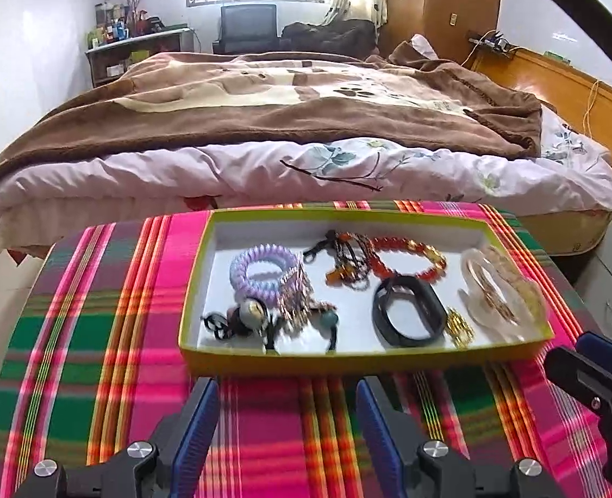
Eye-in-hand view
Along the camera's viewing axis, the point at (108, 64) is 190 centimeters out.
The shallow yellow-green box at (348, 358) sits 19 centimeters from the camera.
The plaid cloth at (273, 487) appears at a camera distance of 15 centimeters.
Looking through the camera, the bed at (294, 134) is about 66 centimeters away.
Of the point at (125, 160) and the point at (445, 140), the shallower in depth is the point at (125, 160).
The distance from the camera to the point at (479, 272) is 26 centimeters.
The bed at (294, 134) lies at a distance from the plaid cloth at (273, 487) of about 63 centimeters.
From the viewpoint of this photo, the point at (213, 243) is 29 centimeters away.
